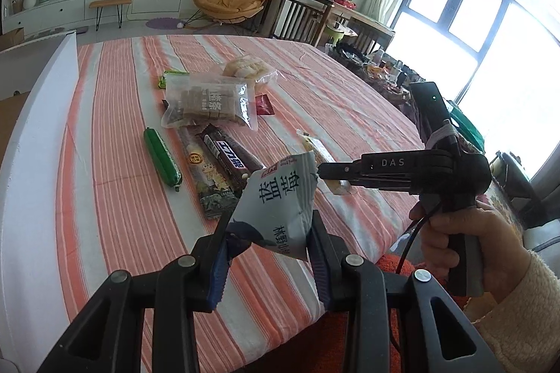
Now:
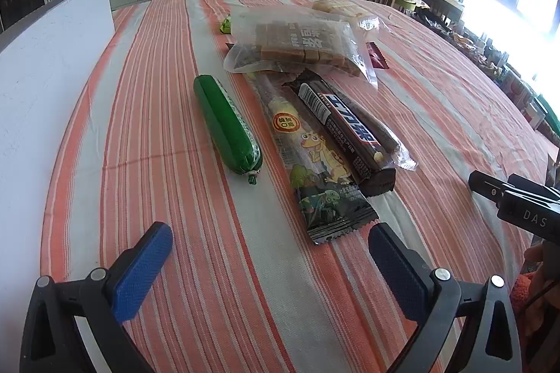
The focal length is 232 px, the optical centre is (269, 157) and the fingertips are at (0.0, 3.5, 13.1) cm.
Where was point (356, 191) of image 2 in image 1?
[231, 194]
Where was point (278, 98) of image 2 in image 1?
[192, 144]
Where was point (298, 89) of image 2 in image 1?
[203, 138]
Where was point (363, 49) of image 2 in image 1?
[253, 104]
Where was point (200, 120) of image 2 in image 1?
[148, 157]
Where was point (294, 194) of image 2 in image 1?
[198, 196]
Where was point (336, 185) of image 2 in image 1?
[219, 191]
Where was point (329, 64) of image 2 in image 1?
[225, 119]
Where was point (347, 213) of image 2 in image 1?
[225, 205]
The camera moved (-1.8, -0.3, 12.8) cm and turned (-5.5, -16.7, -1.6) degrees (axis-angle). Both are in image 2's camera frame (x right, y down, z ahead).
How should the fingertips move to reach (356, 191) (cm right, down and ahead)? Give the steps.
Match in image 1: (231, 194)
Lens distortion: too large to triangulate
Depth: about 12.6 cm
Right of the camera: about 5.0 cm
Down from the camera: about 2.0 cm
From the fingertips = (right, down, depth) - fingertips = (5.0, 2.0, 12.6) - (0.0, 3.5, 13.1) = (5.0, -1.5, -0.5) cm
Between the fingers? no
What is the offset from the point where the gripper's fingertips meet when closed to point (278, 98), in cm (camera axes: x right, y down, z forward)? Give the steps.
Match in image 1: (192, 144)
Lens distortion: small
Corrected for the turn = (192, 144) rotated by (5.5, 16.7, 1.6) degrees = (263, 121)
Parallax in y = 121 - 98 = 23 px
Pixels from centre = 121 - 157 = -36 px
Depth = (focal length * move down - pixels from centre * move ahead) / parallax = (232 * (-0.3) - (-36) * 12.8) / 23 = (-69.6 - (-460.8)) / 23 = 391.2 / 23 = 17.0 cm
Right of the camera = (x - centre x) * depth / focal length = (278 - 269) * 17.0 / 232 = 0.7 cm
Down from the camera = (y - centre y) * depth / focal length = (98 - 157) * 17.0 / 232 = -4.3 cm
From the fingertips = (right, down, depth) - fingertips = (0.7, -4.3, 17.0) - (0.0, 3.5, 13.1) = (0.7, -7.8, 3.9) cm
Between the fingers? no
